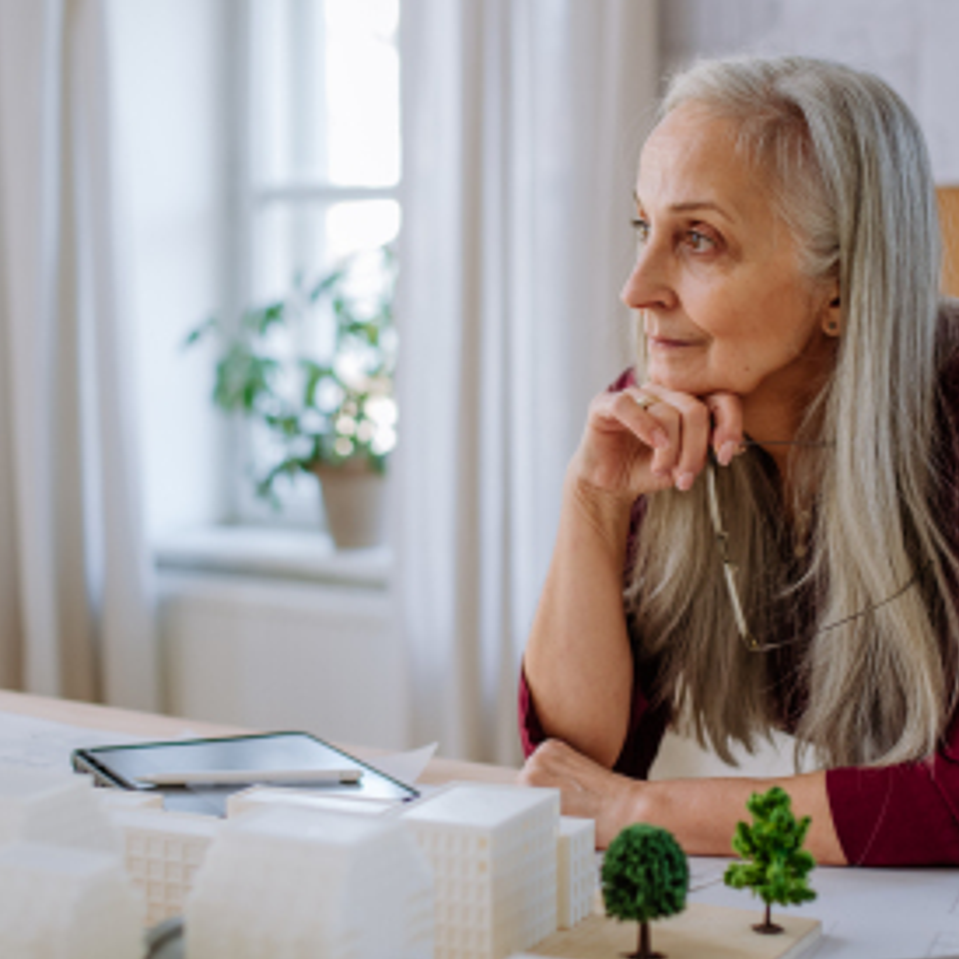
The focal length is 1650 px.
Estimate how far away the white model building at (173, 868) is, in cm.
100.6
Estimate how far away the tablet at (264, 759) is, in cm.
133.1
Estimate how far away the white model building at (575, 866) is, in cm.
102.1
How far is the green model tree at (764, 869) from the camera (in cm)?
100.6
